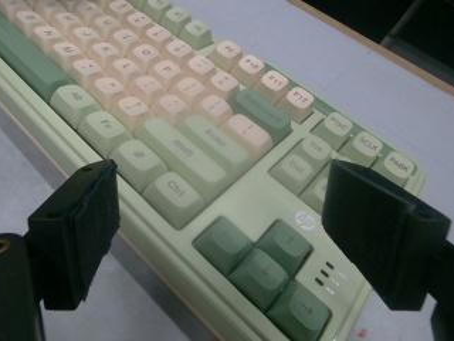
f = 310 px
If the arm must approach the Ctrl key near (175, 193) from the side without crossing over the arrow keys near (266, 267) in the image, should it come from the left or right?
Left.

With y pointing up, when moving the mouse from the arrow keys near (266, 267) to the Ctrl key near (175, 193), is the vertical offset positive or negative?
Positive.

Putting the Ctrl key near (175, 193) into the spot the arrow keys near (266, 267) currently occupies means moving it which way in the image, left or right?
Right.

